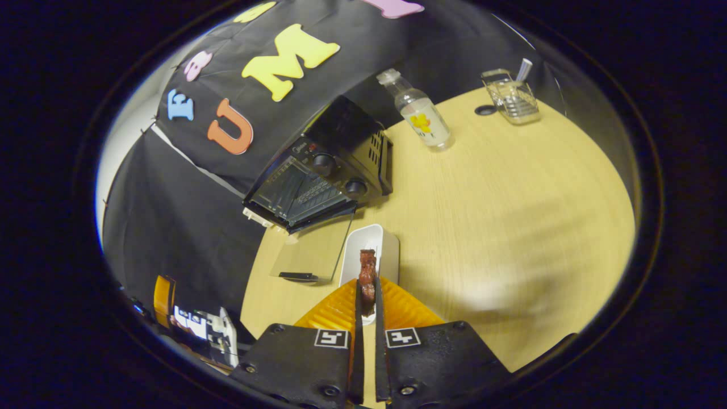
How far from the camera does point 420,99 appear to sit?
238 mm

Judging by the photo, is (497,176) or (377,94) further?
(377,94)

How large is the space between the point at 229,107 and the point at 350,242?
852mm

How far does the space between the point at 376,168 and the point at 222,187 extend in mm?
936

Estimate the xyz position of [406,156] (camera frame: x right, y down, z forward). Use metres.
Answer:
(0.100, -0.140, 0.406)

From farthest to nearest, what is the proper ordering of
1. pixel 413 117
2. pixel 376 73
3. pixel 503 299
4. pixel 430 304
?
pixel 376 73 > pixel 413 117 > pixel 430 304 > pixel 503 299

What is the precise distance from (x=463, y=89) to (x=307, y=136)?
1.795 ft

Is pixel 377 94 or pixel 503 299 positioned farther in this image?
pixel 377 94

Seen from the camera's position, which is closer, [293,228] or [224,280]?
[293,228]

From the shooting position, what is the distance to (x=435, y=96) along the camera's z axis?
456 millimetres

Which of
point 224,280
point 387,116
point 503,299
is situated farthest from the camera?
point 224,280

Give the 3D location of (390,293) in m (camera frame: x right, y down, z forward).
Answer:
(0.017, 0.064, 0.108)

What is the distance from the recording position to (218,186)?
76.2cm

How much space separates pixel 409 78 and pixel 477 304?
646 millimetres

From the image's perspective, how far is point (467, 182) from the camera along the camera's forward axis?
25.4 centimetres

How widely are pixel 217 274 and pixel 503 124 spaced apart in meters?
1.551

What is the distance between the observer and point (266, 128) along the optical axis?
2.058 feet

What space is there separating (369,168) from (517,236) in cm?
24.7

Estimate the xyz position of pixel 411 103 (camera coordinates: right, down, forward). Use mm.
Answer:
(76, -194, 242)

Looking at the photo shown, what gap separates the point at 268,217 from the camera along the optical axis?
1.421ft

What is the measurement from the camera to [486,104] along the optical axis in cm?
30.6

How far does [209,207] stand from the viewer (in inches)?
30.33

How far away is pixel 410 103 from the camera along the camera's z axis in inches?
9.54
